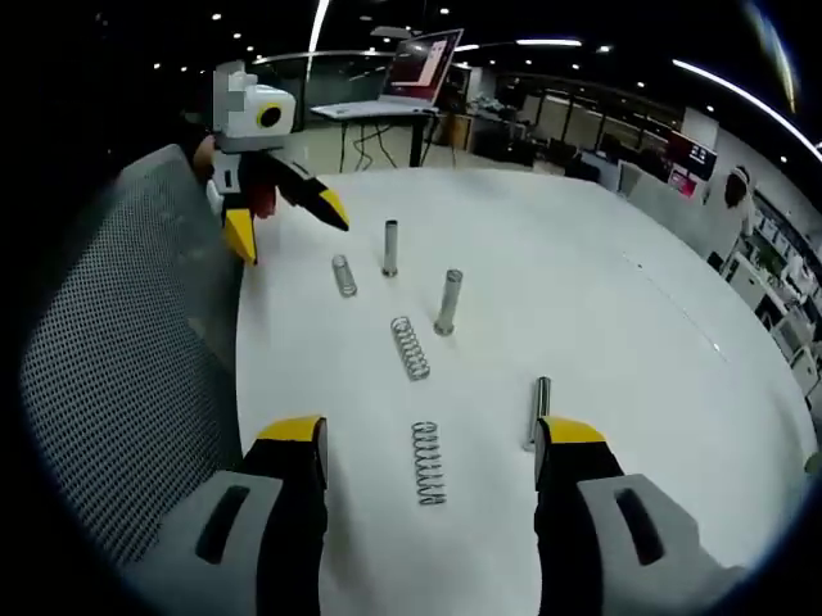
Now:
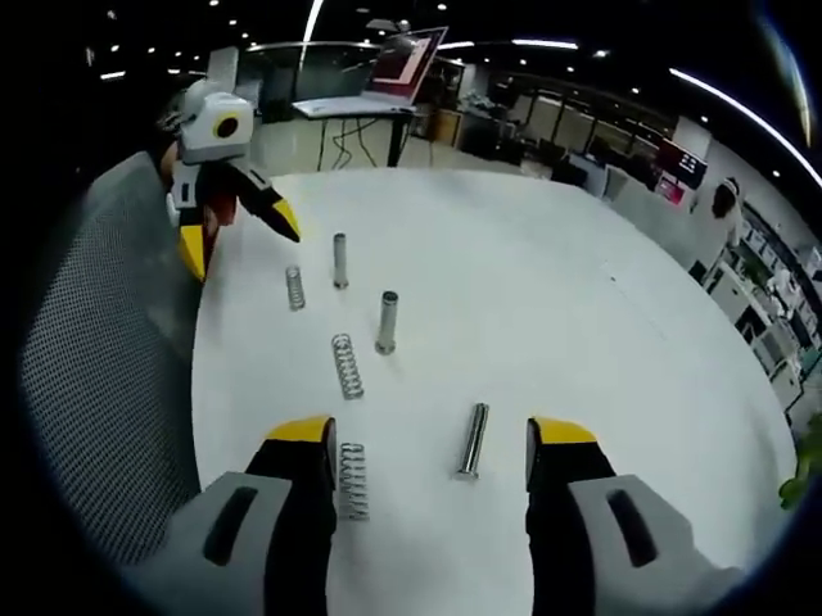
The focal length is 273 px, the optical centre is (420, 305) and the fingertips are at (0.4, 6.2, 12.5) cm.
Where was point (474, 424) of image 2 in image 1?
[538, 397]
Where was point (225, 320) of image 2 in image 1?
[271, 310]
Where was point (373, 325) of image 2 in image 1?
[429, 308]
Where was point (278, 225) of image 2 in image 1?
[324, 214]
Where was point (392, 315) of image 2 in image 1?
[455, 293]
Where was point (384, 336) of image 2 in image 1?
[444, 317]
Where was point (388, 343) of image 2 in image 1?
[447, 324]
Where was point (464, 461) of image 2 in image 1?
[533, 432]
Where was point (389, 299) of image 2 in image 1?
[455, 277]
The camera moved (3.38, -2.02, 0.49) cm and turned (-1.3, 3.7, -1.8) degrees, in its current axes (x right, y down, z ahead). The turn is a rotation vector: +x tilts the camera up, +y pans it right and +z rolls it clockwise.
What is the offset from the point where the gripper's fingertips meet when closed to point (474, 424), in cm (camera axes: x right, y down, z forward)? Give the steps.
In image 1: (538, 397)
Lens distortion: too large to triangulate
Depth by eye ≈ 18.2 cm
Right of the camera ≈ 4.0 cm
Down from the camera ≈ 8.7 cm
Offset = (right, down, depth) - fingertips = (4.0, 8.7, 18.2) - (0.4, 6.2, 12.5) = (3.6, 2.5, 5.7) cm
Between the fingers? no
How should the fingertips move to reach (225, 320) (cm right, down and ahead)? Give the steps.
In image 1: (271, 310)
Lens distortion: too large to triangulate
Depth by eye ≈ 21.7 cm
Right of the camera ≈ -19.0 cm
Down from the camera ≈ 1.4 cm
Offset = (right, down, depth) - fingertips = (-19.0, 1.4, 21.7) - (0.4, 6.2, 12.5) = (-19.4, -4.8, 9.2) cm
Between the fingers? no
